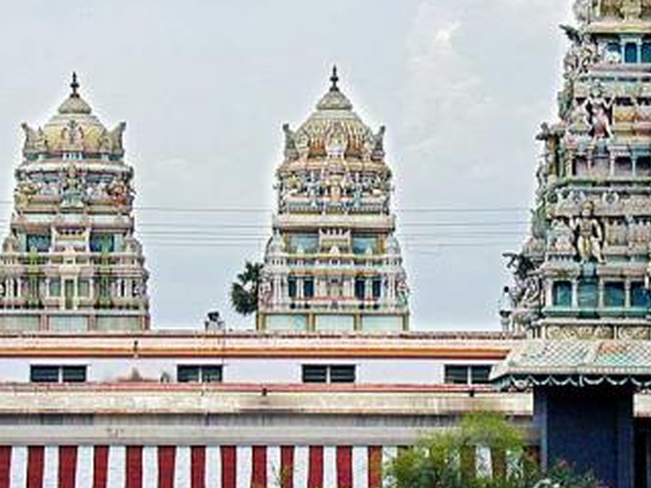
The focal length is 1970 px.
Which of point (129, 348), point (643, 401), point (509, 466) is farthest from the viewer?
point (129, 348)

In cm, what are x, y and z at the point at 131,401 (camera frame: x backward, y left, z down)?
(-3733, 365, 297)

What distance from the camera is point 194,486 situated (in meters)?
31.6

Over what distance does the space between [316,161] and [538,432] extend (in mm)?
43273

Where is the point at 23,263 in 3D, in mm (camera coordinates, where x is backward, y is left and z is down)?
(-72057, 10955, 698)

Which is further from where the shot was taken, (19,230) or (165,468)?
(19,230)

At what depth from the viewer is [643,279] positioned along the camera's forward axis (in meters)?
32.3

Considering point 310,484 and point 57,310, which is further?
point 57,310

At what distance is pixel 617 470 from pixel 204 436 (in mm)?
6597

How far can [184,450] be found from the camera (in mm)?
31671

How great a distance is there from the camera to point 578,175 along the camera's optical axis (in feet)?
109

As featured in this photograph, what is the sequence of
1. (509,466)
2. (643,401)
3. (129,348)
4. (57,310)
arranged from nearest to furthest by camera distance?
(509,466)
(643,401)
(129,348)
(57,310)

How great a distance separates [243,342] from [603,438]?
820 inches

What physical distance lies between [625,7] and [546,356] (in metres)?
7.03

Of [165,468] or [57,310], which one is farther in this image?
[57,310]

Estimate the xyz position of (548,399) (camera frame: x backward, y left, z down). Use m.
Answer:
(-31.17, -3.53, 2.47)

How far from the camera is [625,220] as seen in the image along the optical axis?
108 ft

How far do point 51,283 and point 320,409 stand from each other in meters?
37.1

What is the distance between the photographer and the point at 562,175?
33625mm

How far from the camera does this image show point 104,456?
3168 centimetres

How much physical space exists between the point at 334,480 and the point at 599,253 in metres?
5.78

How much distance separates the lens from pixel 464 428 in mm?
29864

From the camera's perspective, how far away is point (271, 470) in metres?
31.7
